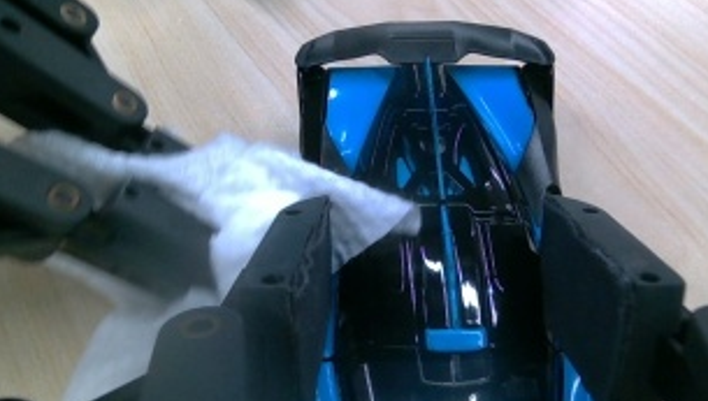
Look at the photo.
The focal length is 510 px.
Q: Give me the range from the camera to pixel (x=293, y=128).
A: 0.165 m
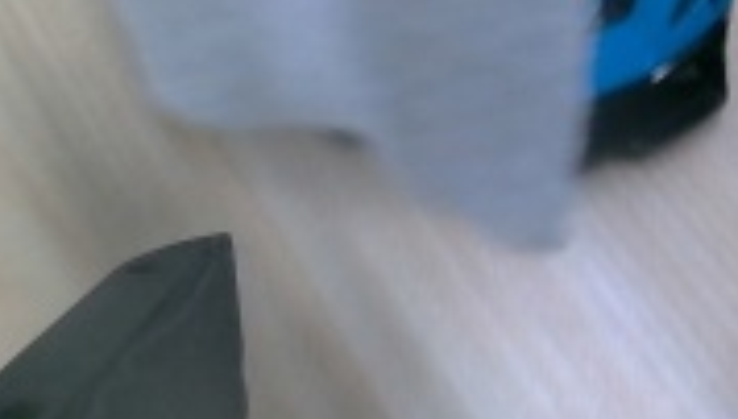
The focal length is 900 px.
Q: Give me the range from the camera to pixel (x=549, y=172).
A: 0.125 m
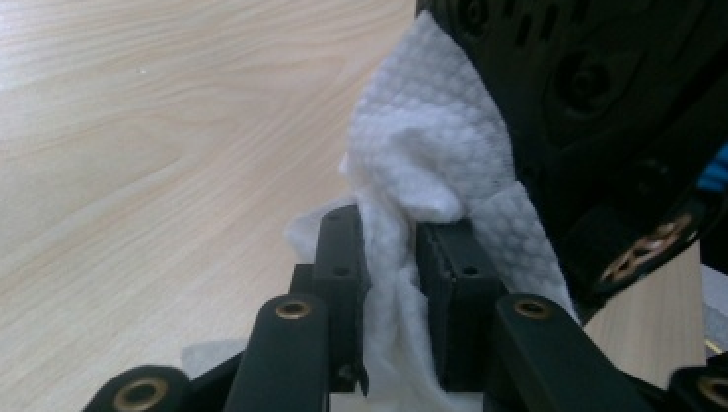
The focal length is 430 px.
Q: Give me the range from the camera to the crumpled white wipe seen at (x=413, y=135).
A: 0.092 m
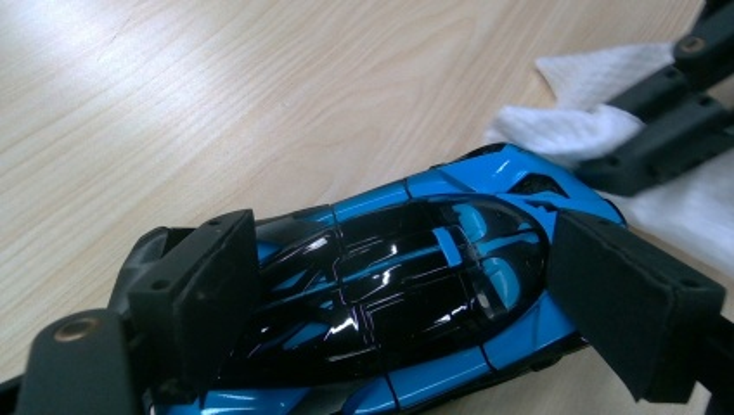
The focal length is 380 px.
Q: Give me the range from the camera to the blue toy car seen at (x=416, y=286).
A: 0.086 m
